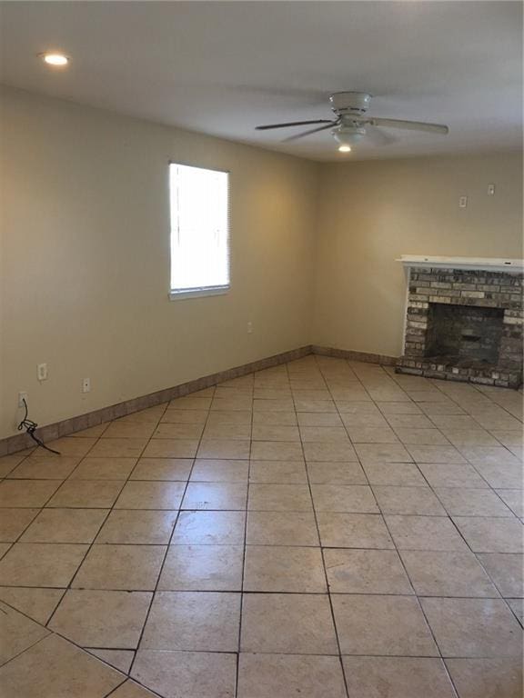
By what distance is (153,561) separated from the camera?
8.19 feet

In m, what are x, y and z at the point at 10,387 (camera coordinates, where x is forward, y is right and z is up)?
(3.53, -1.60, -0.25)

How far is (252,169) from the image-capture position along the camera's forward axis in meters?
5.46

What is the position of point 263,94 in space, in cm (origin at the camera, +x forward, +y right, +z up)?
(324, 1, 149)

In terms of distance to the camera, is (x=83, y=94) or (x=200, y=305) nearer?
(x=83, y=94)

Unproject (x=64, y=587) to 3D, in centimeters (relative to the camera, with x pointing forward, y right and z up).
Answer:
(230, -82, -99)

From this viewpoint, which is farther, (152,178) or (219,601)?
(152,178)

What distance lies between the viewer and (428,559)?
256 cm

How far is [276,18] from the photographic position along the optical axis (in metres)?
2.11

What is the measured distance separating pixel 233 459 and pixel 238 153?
119 inches

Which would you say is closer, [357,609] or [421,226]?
[357,609]

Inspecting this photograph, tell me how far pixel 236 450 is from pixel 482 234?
3.61 metres

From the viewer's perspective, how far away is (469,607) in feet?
7.32

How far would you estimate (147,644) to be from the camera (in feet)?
6.56

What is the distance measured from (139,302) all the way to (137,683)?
304 centimetres

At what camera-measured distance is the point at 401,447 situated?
3.92 metres

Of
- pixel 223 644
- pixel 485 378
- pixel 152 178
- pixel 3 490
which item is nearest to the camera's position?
pixel 223 644

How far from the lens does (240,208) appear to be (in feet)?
17.7

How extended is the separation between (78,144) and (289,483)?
2635 mm

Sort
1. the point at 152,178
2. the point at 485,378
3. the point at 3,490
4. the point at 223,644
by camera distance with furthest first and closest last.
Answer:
the point at 485,378
the point at 152,178
the point at 3,490
the point at 223,644

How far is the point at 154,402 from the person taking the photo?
4680 millimetres

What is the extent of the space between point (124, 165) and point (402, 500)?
3028 millimetres

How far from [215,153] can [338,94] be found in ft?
6.51
